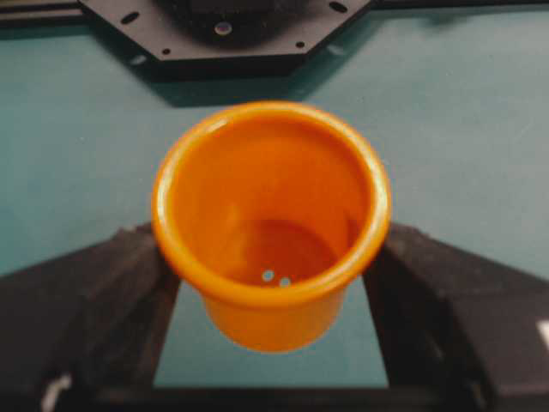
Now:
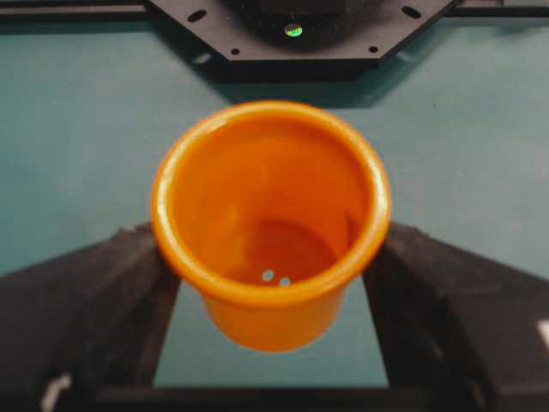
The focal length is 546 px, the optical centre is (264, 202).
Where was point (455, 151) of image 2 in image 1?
[381, 141]
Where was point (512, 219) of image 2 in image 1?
[433, 205]
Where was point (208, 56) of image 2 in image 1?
[144, 57]
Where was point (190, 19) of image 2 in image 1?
[122, 21]
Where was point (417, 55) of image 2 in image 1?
[348, 48]
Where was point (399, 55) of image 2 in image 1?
[330, 49]
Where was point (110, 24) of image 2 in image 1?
[47, 29]
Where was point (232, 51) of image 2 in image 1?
[163, 52]
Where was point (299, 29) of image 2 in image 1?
[229, 28]
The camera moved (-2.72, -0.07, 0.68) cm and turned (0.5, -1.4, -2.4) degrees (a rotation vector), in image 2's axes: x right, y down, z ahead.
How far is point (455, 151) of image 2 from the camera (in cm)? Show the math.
In image 1: (381, 141)
Lens distortion: small
Corrected for the turn = (381, 141) rotated by (-0.5, 1.4, 2.4) degrees = (397, 151)
Disparity in x = 397 - 455 = -58 px
Pixels from centre = 397 - 264 = 133 px
Depth = (focal length · move right - pixels from centre · move ahead) / disparity = (546 · (-2.72) - 133 · 0.68) / (-58) = (-1485.12 - 90.44) / (-58) = -1575.56 / (-58) = 27.2 cm
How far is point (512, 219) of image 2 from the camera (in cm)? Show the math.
In image 1: (433, 205)
Lens distortion: small
Corrected for the turn = (433, 205) rotated by (-0.5, 1.4, 2.4) degrees = (447, 217)
Disparity in x = 447 - 512 = -65 px
Pixels from centre = 447 - 264 = 183 px
Depth = (focal length · move right - pixels from centre · move ahead) / disparity = (546 · (-2.72) - 183 · 0.68) / (-65) = (-1485.12 - 124.44) / (-65) = -1609.56 / (-65) = 24.8 cm
